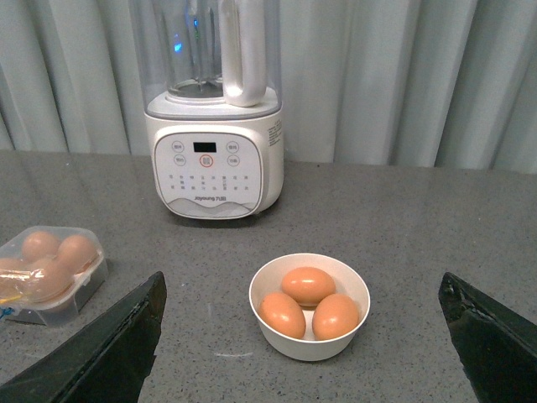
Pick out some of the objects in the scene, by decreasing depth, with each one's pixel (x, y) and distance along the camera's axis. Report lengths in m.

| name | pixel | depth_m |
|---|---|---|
| grey curtain | [453, 83] | 0.622 |
| white blender | [176, 93] | 0.491 |
| brown egg | [39, 244] | 0.383 |
| brown egg | [77, 252] | 0.379 |
| white bowl | [268, 280] | 0.360 |
| brown egg | [307, 285] | 0.349 |
| brown egg | [12, 274] | 0.342 |
| clear plastic egg container | [48, 274] | 0.342 |
| brown egg | [49, 278] | 0.340 |
| brown egg | [278, 311] | 0.315 |
| brown egg | [336, 315] | 0.308 |

